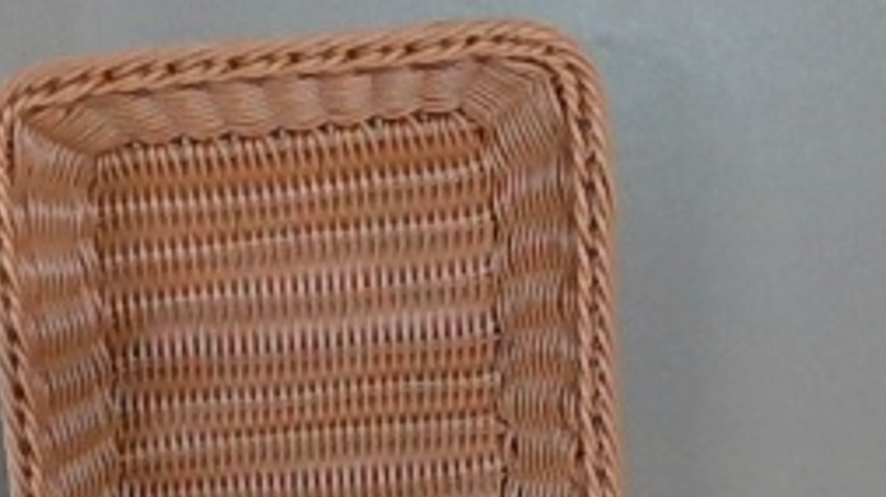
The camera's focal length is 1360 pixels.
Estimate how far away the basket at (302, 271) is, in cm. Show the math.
Actual span ≈ 24.2 cm
Edges: (11, 476), (615, 428)
Span in pixels = √((615 - 11)² + (476 - 428)²) = 606 px
Distance from the camera = focal length × actual span / span in pixels = 1360 × 24.2 / 606 = 54.3 cm
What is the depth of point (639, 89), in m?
0.57
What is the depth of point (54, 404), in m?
0.56
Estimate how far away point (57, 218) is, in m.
0.56
